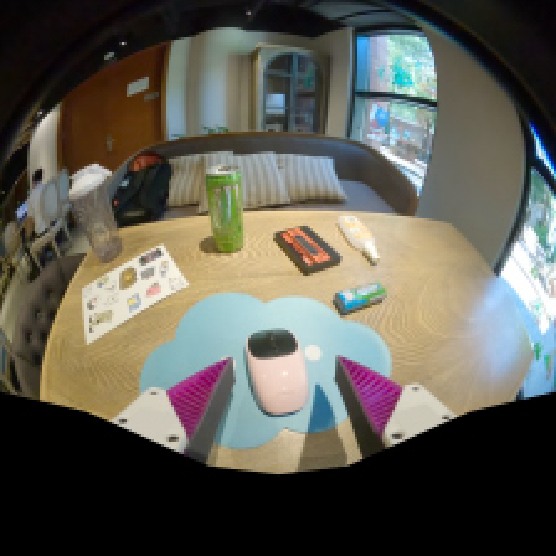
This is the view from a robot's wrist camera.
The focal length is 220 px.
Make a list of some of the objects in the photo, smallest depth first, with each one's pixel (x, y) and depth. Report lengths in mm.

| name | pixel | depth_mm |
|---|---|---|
| pink computer mouse | [276, 366] | 207 |
| blue cloud-shaped mat | [217, 328] | 275 |
| green battery-shaped pack | [348, 301] | 298 |
| green drink can | [224, 194] | 313 |
| white sticker sheet | [150, 276] | 338 |
| white glue bottle | [356, 232] | 443 |
| black backpack | [142, 194] | 923 |
| striped pillow | [261, 184] | 1030 |
| striped pillow | [306, 177] | 1081 |
| striped pillow | [187, 172] | 1092 |
| gray sofa | [368, 179] | 1261 |

